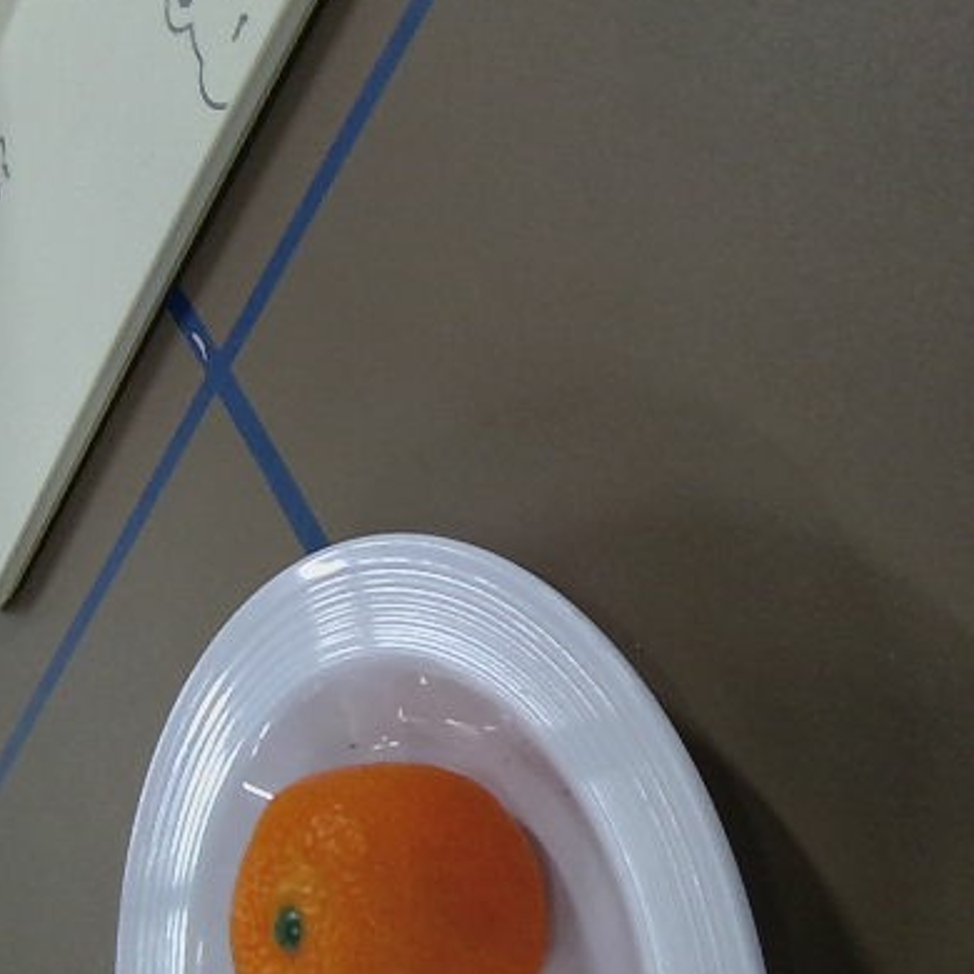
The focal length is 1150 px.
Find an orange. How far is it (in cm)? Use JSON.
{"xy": [390, 900], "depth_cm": 23.2}
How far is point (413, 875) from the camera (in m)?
0.236
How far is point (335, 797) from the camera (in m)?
0.250
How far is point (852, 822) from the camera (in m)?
0.226
